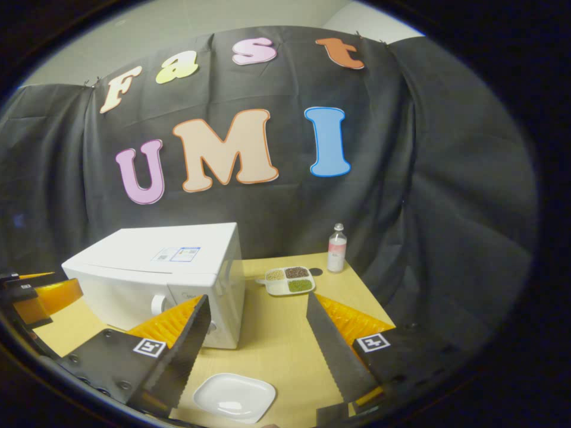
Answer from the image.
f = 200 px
The microwave at (159, 276) lies at a distance from the small bottle at (336, 248) of about 520 mm.
The distance from the camera to the small bottle at (336, 248) is 606 mm.
The microwave at (159, 276) lies at roughly 247 mm from the camera.
Point (344, 321) appears at a camera distance of 99 mm.
The distance separating point (344, 321) and point (242, 143) is roughly 653 mm.
